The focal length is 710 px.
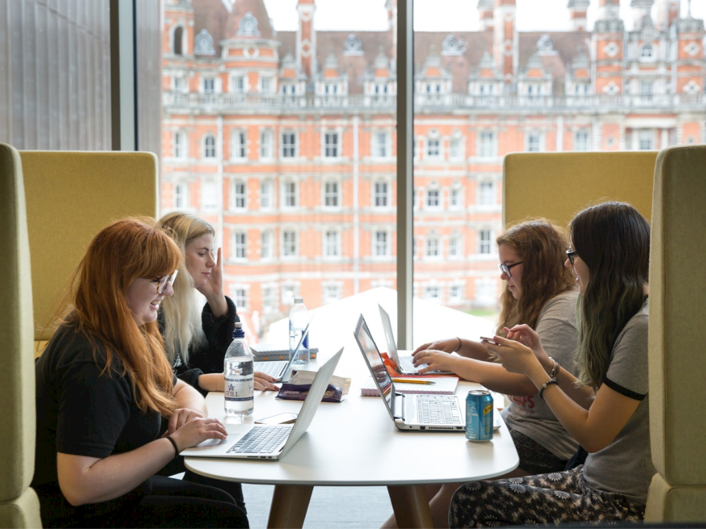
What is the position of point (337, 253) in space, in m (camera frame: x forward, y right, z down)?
(4.05, -0.09, -0.06)

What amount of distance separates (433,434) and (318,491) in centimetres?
135

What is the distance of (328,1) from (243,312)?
5.71 feet

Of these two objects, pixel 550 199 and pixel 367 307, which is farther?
pixel 367 307

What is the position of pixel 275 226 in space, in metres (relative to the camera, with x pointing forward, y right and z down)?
(4.01, -0.44, -0.22)

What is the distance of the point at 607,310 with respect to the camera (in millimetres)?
1600

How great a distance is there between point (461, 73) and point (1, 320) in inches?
118

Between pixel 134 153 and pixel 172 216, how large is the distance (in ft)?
2.06

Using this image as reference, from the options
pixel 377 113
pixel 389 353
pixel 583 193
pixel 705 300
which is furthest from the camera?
pixel 377 113

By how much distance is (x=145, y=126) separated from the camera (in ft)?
12.2

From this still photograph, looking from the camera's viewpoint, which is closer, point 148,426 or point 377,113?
point 148,426

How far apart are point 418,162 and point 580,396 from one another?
6.81ft

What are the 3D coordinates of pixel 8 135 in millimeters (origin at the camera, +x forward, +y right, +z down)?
(3218, -1580, -592)

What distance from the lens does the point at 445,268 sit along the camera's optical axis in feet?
12.6

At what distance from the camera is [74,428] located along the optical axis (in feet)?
4.18

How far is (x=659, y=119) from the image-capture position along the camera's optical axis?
3.73 meters

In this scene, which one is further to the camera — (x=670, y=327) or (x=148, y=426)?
(x=148, y=426)

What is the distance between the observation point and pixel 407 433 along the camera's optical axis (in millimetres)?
1580

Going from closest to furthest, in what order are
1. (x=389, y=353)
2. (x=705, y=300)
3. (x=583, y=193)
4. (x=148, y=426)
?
(x=705, y=300) < (x=148, y=426) < (x=389, y=353) < (x=583, y=193)

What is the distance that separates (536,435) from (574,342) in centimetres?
27

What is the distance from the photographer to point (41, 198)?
2.83 m

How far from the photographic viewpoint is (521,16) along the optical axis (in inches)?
143

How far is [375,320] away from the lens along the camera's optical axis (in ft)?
12.4
